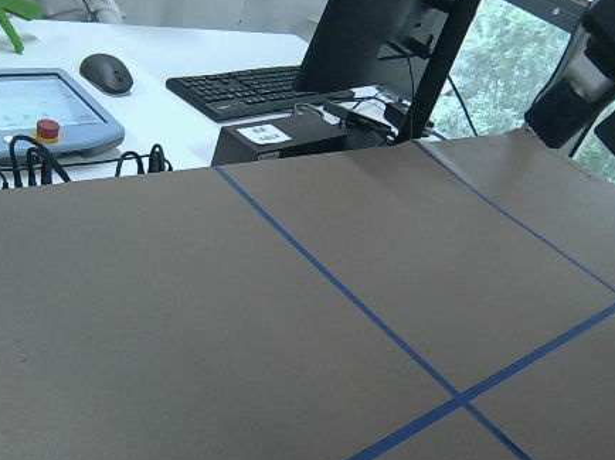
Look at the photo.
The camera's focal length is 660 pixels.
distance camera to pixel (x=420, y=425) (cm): 54.7
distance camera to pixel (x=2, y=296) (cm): 50.7
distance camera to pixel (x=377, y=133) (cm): 124.9
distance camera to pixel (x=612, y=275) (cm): 92.3
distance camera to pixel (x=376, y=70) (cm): 114.6
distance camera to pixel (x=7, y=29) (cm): 111.1
